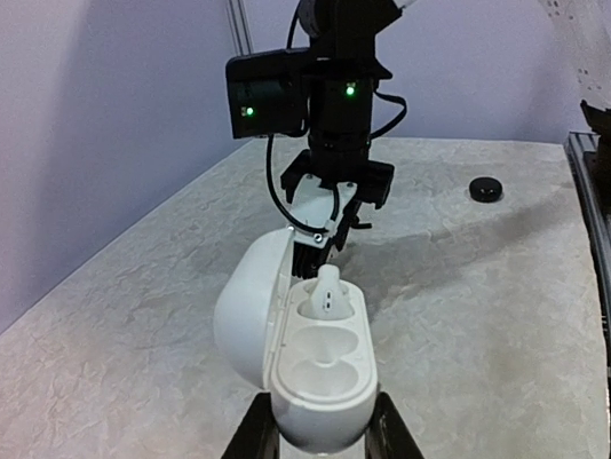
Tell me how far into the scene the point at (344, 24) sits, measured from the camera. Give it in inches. 10.3 inches
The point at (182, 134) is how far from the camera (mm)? 761 millimetres
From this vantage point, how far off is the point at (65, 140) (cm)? 53.7 centimetres
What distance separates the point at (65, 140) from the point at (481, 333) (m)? 0.633 metres
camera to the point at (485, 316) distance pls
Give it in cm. 33.8 centimetres
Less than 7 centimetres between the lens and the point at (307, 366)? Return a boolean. False
